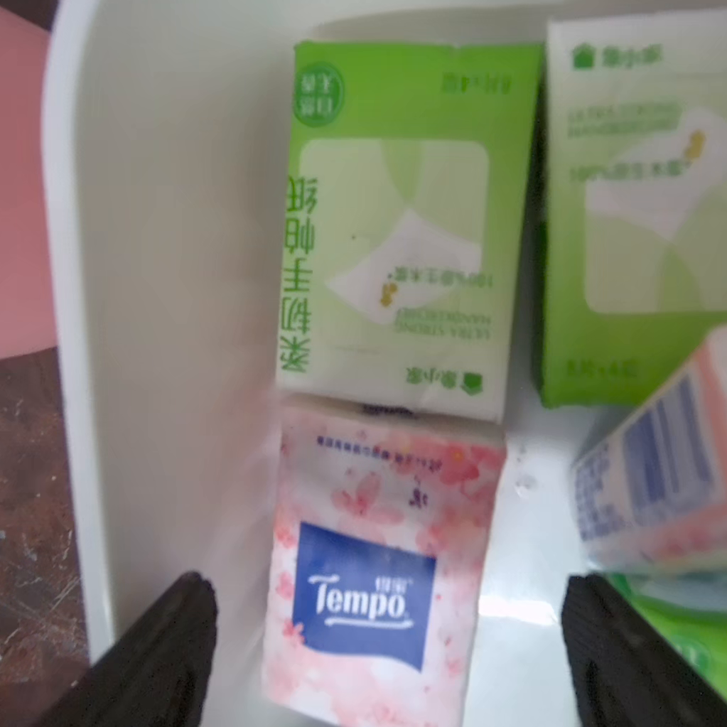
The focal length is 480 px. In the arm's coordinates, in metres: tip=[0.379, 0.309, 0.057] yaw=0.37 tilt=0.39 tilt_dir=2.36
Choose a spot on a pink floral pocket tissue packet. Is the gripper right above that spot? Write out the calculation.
Pink floral pocket tissue packet: at (386, 486)
Where the gripper would land: (400, 549)
Gap right in the image ≈ -0.003 m
Gap up in the image ≈ 0.013 m
Image right, in the arm's axes = (cos(yaw), sin(yaw)) = (cos(0.37), sin(0.37)) = (0.932, 0.362)
Image up, in the arm's axes = (-sin(yaw), cos(yaw)) = (-0.362, 0.932)
Move = gap right × image right + gap up × image up = -0.003 × (0.932, 0.362) + 0.013 × (-0.362, 0.932) = (-0.008, 0.011) m
Goal = tip + move = (0.379, 0.309) + (-0.008, 0.011) = (0.371, 0.320) m
Distance to move = √((-0.008)² + 0.011²) = 0.014 m
Lined up (within 0.02 m)? 0.014 < 0.02, so yes
